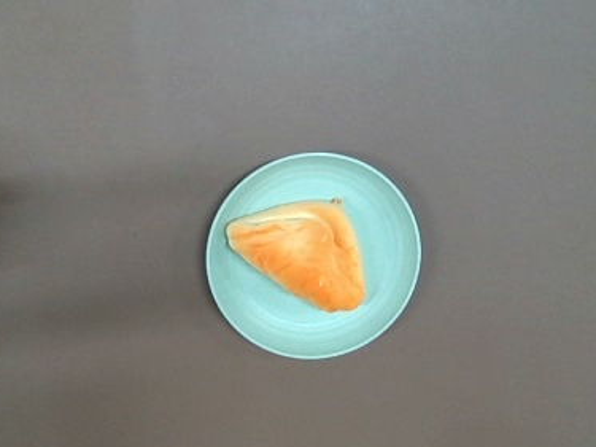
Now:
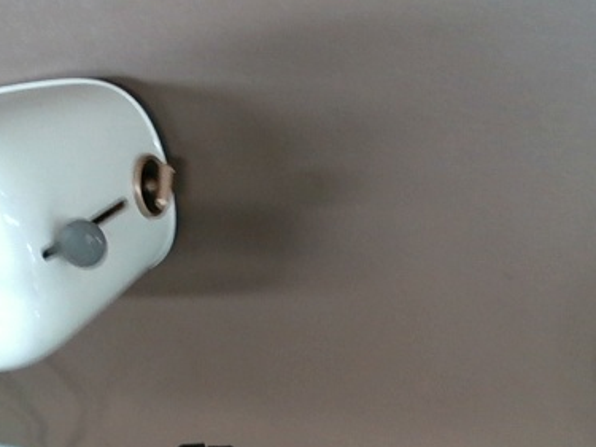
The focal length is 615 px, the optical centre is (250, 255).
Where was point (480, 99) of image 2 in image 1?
[91, 122]
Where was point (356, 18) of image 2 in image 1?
[6, 77]
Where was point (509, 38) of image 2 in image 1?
[99, 85]
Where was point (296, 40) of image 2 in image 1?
out of view
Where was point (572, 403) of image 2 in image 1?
[193, 314]
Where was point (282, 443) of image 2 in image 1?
[9, 394]
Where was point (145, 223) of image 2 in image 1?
out of view
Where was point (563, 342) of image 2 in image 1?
[176, 273]
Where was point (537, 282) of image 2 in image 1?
[151, 234]
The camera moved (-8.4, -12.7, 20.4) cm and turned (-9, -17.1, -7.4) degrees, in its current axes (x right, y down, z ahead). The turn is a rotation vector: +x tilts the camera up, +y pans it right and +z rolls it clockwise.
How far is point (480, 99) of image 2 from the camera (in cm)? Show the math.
In image 1: (91, 122)
Lens distortion: small
With the camera's turn undone = (91, 122) rotated by (9, 17.1, 7.4) degrees = (300, 13)
Disparity in x = 300 - 480 = -180 px
Pixels from centre = 300 - 250 = 50 px
Depth = (focal length · move right - pixels from centre · move ahead) / disparity = (615 · (-8.4) - 50 · 20.4) / (-180) = (-5166 - 1020) / (-180) = -6186 / (-180) = 34.4 cm
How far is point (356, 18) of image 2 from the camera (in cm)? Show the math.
In image 1: (6, 77)
Lens distortion: small
With the camera's turn undone = (6, 77) rotated by (9, 17.1, 7.4) degrees = (223, -37)
Disparity in x = 223 - 356 = -133 px
Pixels from centre = 223 - 250 = -27 px
Depth = (focal length · move right - pixels from centre · move ahead) / disparity = (615 · (-8.4) - (-27) · 20.4) / (-133) = (-5166 - (-550.8)) / (-133) = -4615.2 / (-133) = 34.7 cm
